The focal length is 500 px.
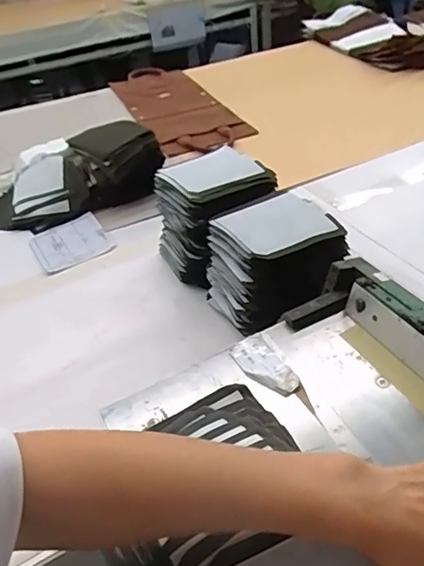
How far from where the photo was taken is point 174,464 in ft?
0.98

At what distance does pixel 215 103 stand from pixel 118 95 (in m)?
0.29

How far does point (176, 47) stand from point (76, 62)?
462mm

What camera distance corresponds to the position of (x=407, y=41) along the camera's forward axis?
1.33m

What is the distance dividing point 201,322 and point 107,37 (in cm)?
180.5

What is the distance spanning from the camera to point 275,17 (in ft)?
7.51

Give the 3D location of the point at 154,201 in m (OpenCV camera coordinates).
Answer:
(-0.111, -0.156, 0.970)

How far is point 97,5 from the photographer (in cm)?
203.0

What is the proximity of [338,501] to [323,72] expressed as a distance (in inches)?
54.92

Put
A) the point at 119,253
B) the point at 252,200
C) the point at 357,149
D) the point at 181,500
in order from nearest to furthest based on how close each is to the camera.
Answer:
1. the point at 181,500
2. the point at 252,200
3. the point at 119,253
4. the point at 357,149

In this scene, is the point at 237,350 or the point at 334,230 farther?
the point at 334,230

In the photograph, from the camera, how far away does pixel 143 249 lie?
879 mm

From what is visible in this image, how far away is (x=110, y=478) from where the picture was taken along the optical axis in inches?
11.56

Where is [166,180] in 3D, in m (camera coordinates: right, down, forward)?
(-0.067, -0.151, 0.742)

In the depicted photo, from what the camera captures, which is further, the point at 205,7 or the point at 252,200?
the point at 205,7

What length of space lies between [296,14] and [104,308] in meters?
1.95

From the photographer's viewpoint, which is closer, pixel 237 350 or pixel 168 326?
pixel 237 350

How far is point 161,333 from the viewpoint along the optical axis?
76.9 centimetres

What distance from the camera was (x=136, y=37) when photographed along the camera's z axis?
212.5cm

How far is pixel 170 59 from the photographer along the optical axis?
2355mm

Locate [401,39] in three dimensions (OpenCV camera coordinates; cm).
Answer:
(51.0, -65.4, 132.0)

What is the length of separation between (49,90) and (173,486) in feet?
7.36

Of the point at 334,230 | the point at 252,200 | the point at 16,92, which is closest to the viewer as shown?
the point at 334,230
